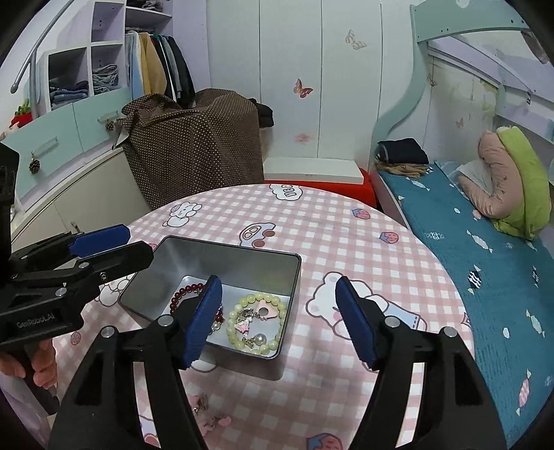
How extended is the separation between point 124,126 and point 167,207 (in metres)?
0.680

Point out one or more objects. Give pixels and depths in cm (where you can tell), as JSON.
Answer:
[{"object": "bed", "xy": [485, 242]}, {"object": "open silver tin box", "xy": [215, 253], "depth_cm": 20.2}, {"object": "brown dotted cover", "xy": [194, 149], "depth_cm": 70.1}, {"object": "pale green bead bracelet", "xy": [242, 308]}, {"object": "pink checked cloth", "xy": [346, 242], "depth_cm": 28.5}, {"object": "dark red bead bracelet", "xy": [184, 293]}]

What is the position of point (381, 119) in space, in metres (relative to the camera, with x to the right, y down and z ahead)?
(0.693, -0.704, 1.174)

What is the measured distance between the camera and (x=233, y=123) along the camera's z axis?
813 mm

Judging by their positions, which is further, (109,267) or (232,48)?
(232,48)

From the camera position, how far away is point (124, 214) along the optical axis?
0.800 metres

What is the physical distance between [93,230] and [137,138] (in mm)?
430

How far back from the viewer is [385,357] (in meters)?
0.055

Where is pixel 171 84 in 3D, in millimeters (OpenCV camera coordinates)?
(-617, -817, 935)

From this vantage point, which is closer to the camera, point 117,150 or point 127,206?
point 117,150

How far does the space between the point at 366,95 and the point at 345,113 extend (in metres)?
0.204

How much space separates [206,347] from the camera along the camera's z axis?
122mm

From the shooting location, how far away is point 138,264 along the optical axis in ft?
0.373

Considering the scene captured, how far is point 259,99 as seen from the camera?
4.086ft

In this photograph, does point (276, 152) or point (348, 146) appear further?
point (276, 152)

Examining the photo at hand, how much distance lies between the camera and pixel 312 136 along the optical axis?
4.461ft

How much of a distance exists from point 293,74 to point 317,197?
116.3 cm

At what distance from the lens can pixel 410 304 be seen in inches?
7.68
